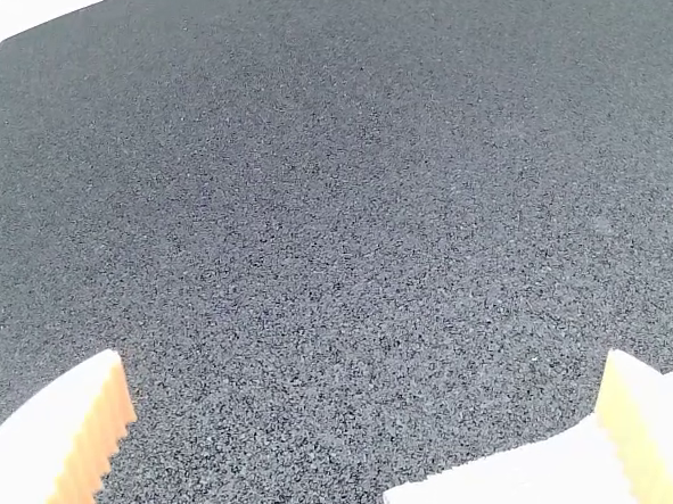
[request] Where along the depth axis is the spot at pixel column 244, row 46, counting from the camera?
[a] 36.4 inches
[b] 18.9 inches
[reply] [b] 18.9 inches
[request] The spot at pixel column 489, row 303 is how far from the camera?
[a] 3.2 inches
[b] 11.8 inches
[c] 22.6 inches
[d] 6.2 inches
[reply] [b] 11.8 inches
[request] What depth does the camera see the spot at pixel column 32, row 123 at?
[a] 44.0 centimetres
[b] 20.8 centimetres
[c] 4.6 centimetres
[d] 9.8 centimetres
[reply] [a] 44.0 centimetres
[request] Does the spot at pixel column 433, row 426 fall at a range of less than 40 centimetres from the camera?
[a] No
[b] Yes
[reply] [b] Yes
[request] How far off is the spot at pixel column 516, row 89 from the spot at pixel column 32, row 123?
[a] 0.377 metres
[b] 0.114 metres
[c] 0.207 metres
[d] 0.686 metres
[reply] [a] 0.377 metres
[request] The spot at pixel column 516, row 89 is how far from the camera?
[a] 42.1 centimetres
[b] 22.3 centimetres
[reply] [a] 42.1 centimetres
